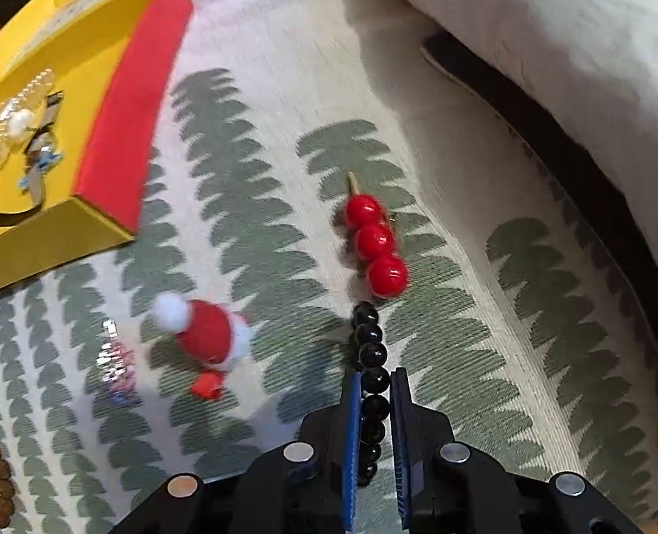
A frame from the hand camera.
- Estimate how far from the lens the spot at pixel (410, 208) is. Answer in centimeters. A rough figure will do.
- Maybe 19 cm.
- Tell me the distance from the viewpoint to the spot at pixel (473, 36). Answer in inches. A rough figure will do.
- 7 in from the camera.
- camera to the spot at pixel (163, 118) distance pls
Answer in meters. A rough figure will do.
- 0.23 m from the camera.
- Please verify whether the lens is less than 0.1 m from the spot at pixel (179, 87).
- No
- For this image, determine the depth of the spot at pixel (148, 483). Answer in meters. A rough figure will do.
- 0.18 m or so.
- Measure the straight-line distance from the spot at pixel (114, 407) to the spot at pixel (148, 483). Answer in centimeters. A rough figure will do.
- Somewhere around 5 cm.
